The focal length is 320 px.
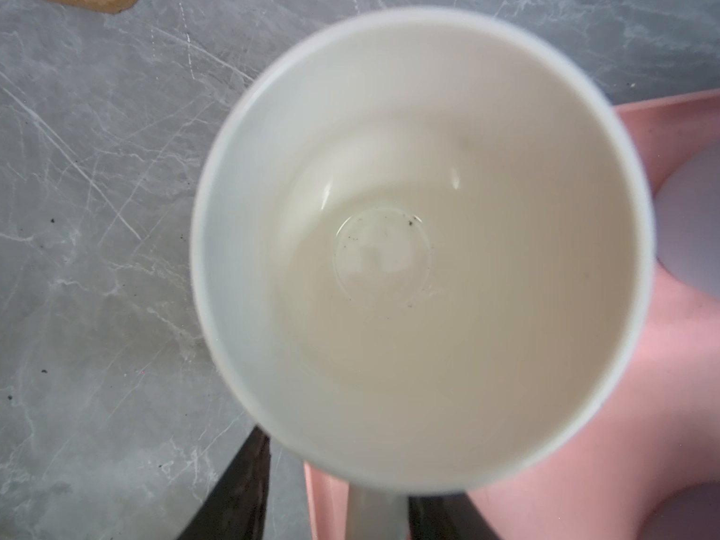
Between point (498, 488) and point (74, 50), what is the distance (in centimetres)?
31.4

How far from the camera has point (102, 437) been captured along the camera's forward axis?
0.168 metres

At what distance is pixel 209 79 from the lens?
0.164 m

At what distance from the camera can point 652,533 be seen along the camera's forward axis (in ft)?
0.509

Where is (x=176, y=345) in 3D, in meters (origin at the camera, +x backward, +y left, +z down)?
(-0.167, 0.101, 0.039)

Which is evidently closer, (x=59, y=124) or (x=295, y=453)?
(x=295, y=453)

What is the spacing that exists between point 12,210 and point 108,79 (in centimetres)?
9.1

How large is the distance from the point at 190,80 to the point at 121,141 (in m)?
0.050

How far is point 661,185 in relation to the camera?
0.156m

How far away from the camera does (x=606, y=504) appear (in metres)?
0.160

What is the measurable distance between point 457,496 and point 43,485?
23.6cm

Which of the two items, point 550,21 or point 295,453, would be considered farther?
point 550,21

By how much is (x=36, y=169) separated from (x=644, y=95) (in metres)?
0.322

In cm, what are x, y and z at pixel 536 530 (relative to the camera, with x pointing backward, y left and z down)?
(-16.0, -8.3, 11.5)

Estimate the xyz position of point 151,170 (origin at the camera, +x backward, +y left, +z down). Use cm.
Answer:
(-16.5, 11.6, -5.2)

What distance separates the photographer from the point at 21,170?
0.548 ft

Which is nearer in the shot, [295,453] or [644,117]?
[295,453]

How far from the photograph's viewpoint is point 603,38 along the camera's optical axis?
0.523 ft

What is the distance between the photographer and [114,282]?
0.547 feet

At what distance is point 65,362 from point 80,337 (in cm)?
1.7

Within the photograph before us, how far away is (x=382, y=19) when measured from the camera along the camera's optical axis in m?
0.056
